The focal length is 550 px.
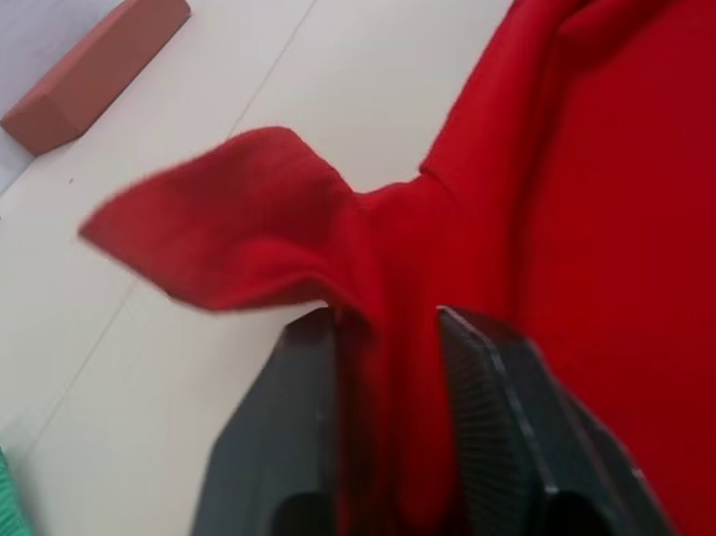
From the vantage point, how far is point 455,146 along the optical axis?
0.145 metres

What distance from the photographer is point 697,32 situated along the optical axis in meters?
0.162

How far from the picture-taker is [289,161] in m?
0.103

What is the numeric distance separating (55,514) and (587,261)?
0.173 m

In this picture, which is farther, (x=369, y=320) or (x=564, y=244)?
(x=564, y=244)

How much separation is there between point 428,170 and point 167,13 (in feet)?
1.782

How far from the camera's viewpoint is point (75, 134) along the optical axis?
48.8 centimetres

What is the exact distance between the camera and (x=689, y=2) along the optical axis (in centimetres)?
17.3

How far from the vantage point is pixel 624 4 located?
177 mm

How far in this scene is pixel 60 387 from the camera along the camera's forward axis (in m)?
0.217

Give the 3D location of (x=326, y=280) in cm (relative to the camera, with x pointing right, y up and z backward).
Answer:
(-0.5, -0.2, -9.0)

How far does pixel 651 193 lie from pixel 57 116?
50.4cm

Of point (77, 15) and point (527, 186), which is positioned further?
point (77, 15)

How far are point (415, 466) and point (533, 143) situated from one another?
0.338ft

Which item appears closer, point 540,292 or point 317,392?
point 317,392

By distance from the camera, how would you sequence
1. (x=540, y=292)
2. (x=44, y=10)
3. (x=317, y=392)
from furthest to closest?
(x=44, y=10) → (x=540, y=292) → (x=317, y=392)

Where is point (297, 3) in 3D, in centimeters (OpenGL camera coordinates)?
(-4.8, 20.9, -43.3)

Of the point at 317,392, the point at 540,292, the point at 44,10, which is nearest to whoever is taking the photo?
the point at 317,392

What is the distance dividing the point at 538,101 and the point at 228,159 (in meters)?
0.107

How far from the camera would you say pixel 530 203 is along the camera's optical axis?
14.0 centimetres

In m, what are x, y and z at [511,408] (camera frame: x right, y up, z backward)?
(0.018, -0.017, -0.066)

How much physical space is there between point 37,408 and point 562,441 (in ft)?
0.721

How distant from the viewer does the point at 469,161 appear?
0.456 feet
